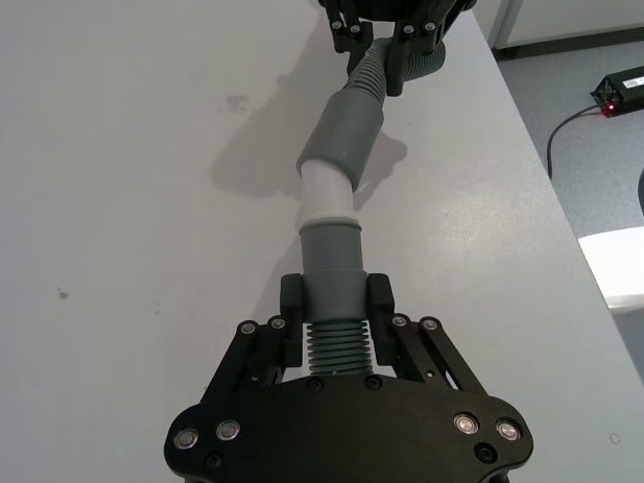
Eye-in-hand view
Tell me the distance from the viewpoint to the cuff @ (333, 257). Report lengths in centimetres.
15.2 cm
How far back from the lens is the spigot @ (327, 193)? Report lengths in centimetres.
16.0 cm
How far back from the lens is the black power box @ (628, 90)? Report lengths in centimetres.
107.1 cm
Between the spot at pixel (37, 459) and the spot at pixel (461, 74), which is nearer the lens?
the spot at pixel (37, 459)
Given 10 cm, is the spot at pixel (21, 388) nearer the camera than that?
no
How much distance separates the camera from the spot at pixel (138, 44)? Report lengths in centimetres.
34.1 cm
